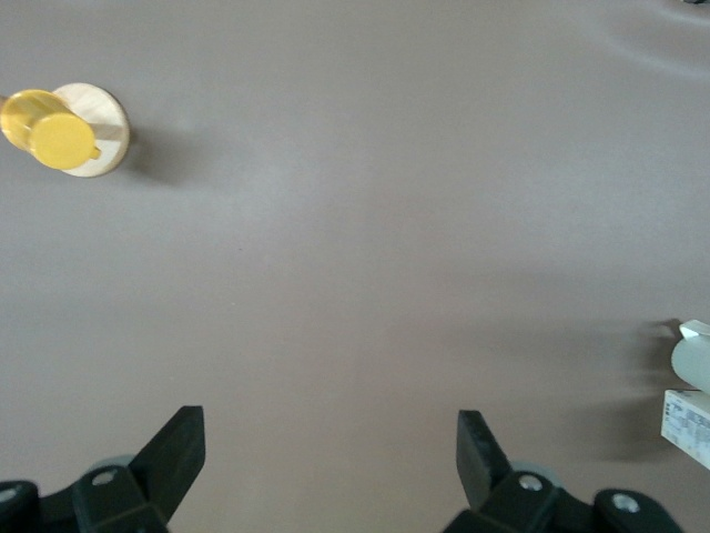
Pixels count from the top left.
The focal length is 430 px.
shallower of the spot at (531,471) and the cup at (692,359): spot at (531,471)
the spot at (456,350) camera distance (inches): 24.9
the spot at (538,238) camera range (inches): 23.9
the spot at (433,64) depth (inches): 23.1
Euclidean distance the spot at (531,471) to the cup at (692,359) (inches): 24.3
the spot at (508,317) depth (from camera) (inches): 24.5
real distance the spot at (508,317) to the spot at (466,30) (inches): 15.8
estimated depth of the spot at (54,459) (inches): 26.9
